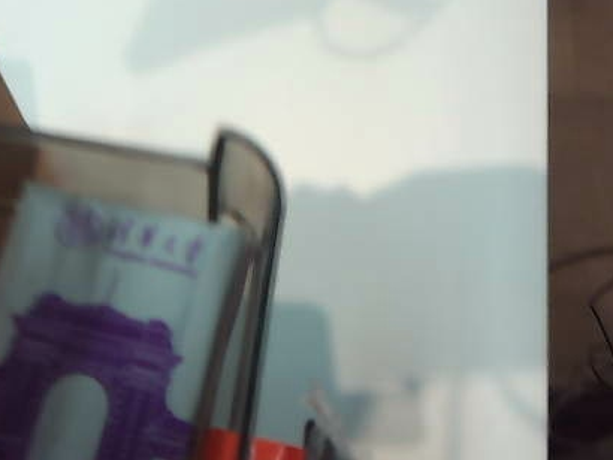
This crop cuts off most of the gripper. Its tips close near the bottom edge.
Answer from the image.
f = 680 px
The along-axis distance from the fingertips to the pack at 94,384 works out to 0.032 m.
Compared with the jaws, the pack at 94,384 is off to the left.
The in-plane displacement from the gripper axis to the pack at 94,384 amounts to 0.014 m left and 0.021 m down.
